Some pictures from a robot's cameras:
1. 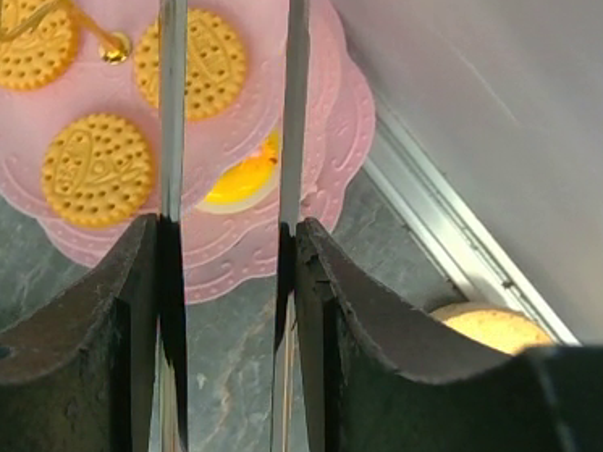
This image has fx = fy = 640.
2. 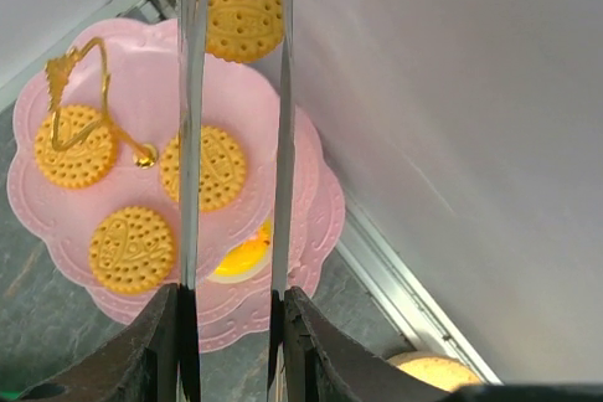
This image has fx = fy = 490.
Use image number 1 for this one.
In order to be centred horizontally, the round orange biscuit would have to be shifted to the right.
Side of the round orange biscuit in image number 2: left.
